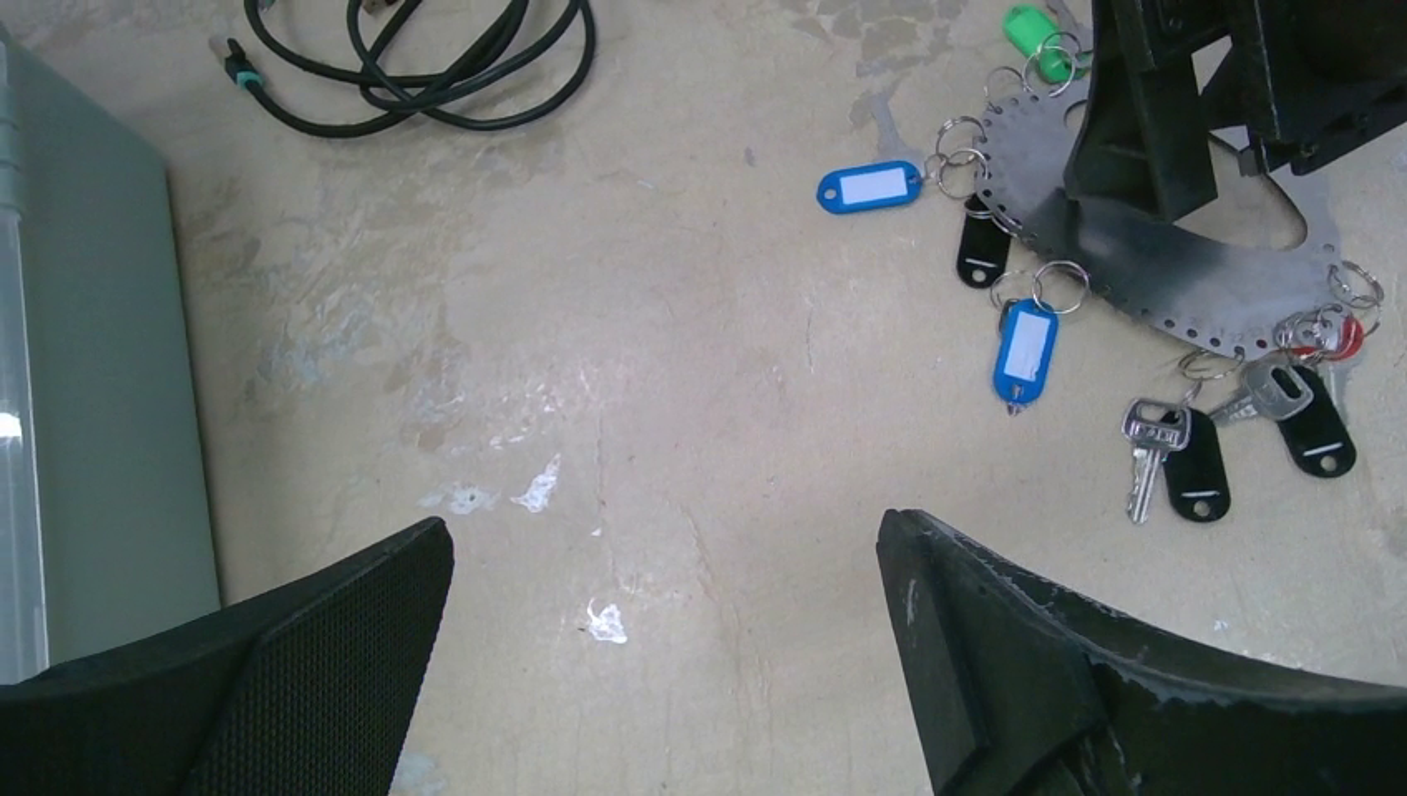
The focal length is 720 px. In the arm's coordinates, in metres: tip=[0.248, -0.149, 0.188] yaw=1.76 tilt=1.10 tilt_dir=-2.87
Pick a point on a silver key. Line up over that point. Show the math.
Silver key: pixel (1273, 397)
Spot straight below the gripper: (755, 555)
Offset right in the picture ≈ 0.221 m
Offset up in the picture ≈ 0.064 m
Picture right, in the arm's axes = (cos(yaw), sin(yaw)) = (cos(1.76), sin(1.76)) = (-0.188, 0.982)
Picture up, in the arm's axes = (-sin(yaw), cos(yaw)) = (-0.982, -0.188)
Move = offset right × picture right + offset up × picture up = 0.221 × (-0.188, 0.982) + 0.064 × (-0.982, -0.188) = (-0.104, 0.205) m
Goal = tip + move = (0.248, -0.149) + (-0.104, 0.205) = (0.144, 0.056) m
Distance to move = √((-0.104)² + 0.205²) = 0.230 m
Lined up already (within 0.02 m)? 0.230 ≥ 0.02, so no
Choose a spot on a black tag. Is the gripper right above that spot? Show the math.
Black tag: pixel (1193, 468)
Spot straight below the gripper: (755, 555)
Offset right in the picture ≈ 0.185 m
Offset up in the picture ≈ 0.034 m
Picture right, in the arm's axes = (cos(yaw), sin(yaw)) = (cos(1.76), sin(1.76)) = (-0.188, 0.982)
Picture up, in the arm's axes = (-sin(yaw), cos(yaw)) = (-0.982, -0.188)
Move = offset right × picture right + offset up × picture up = 0.185 × (-0.188, 0.982) + 0.034 × (-0.982, -0.188) = (-0.068, 0.175) m
Goal = tip + move = (0.248, -0.149) + (-0.068, 0.175) = (0.180, 0.026) m
Distance to move = √((-0.068)² + 0.175²) = 0.188 m
Lined up (within 0.02 m)? 0.188 ≥ 0.02, so no
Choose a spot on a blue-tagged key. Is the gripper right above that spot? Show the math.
Blue-tagged key: pixel (876, 186)
Spot straight below the gripper: (755, 555)
Offset right in the picture ≈ 0.061 m
Offset up in the picture ≈ 0.170 m
Picture right, in the arm's axes = (cos(yaw), sin(yaw)) = (cos(1.76), sin(1.76)) = (-0.188, 0.982)
Picture up, in the arm's axes = (-sin(yaw), cos(yaw)) = (-0.982, -0.188)
Move = offset right × picture right + offset up × picture up = 0.061 × (-0.188, 0.982) + 0.170 × (-0.982, -0.188) = (-0.178, 0.028) m
Goal = tip + move = (0.248, -0.149) + (-0.178, 0.028) = (0.070, -0.121) m
Distance to move = √((-0.178)² + 0.028²) = 0.180 m
Lined up (within 0.02 m)? 0.180 ≥ 0.02, so no
